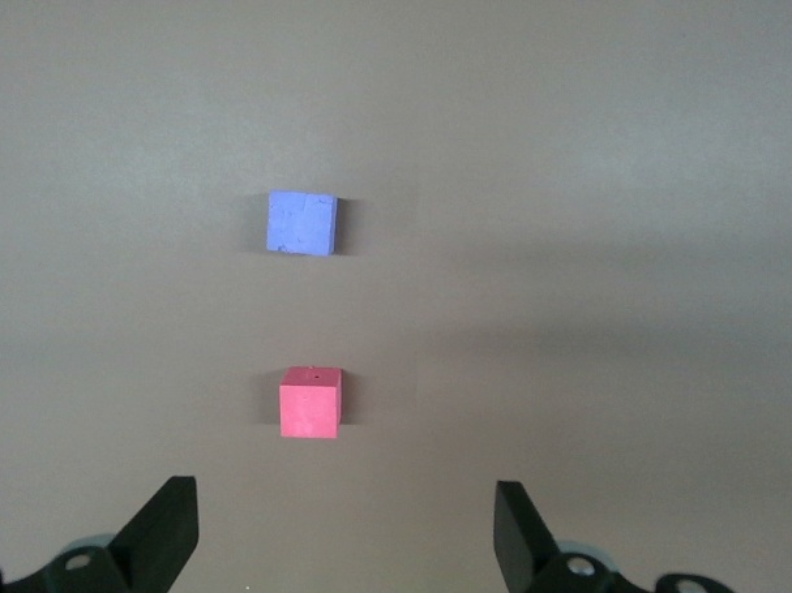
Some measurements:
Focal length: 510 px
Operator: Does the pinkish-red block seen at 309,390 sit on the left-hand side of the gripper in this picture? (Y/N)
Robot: Y
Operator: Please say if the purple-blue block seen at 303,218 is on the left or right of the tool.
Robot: left
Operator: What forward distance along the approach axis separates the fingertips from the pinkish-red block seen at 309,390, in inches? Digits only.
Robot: 14.3
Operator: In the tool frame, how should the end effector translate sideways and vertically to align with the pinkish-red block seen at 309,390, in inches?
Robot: 2.4 to the left and 1.8 down
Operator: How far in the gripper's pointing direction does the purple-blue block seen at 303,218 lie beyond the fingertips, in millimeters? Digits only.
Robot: 339
